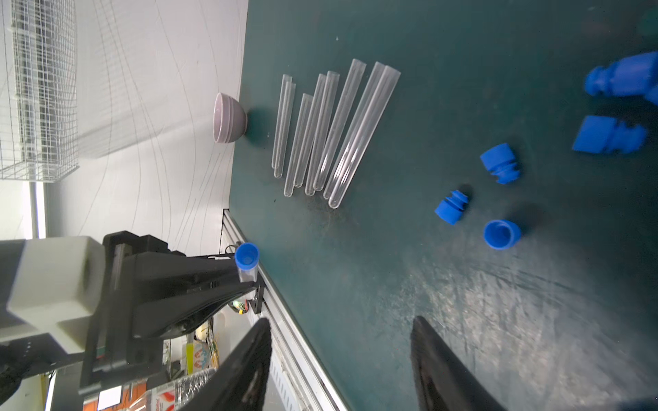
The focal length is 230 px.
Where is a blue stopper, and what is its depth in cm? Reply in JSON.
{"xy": [503, 234], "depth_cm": 14.2}
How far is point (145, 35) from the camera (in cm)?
56.8
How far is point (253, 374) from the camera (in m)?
0.082
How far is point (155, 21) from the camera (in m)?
0.571
